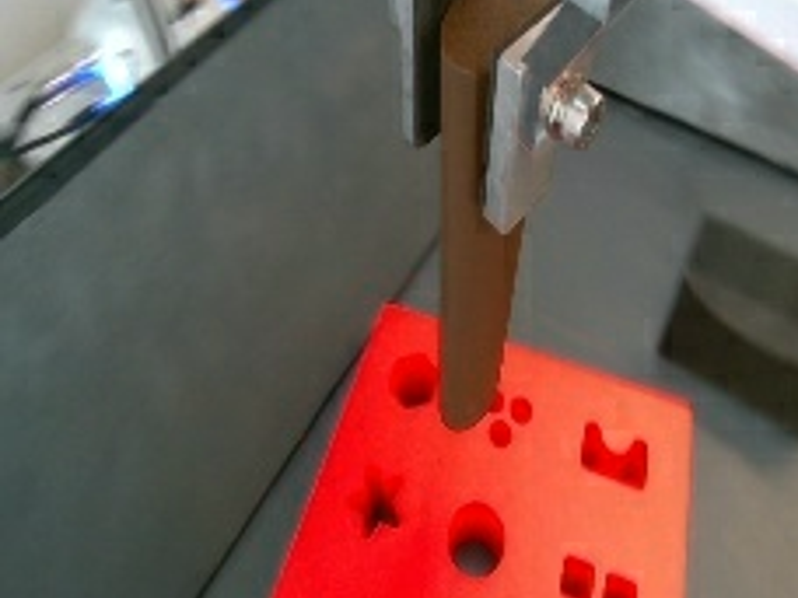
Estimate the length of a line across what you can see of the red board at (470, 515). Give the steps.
Actual span ≈ 23.7 cm
Edge pixels: (308, 508), (685, 525)
Span in pixels = √((685 − 308)² + (525 − 508)²) = 377 px
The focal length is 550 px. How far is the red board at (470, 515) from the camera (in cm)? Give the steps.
Depth = focal length × actual span / span in pixels = 550 × 23.7 / 377 = 34.6 cm
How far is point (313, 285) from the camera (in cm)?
44.0
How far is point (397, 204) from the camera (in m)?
0.496
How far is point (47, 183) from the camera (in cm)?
33.7
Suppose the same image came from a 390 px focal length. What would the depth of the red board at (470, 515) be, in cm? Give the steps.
Depth = focal length × actual span / span in pixels = 390 × 23.7 / 377 = 24.5 cm
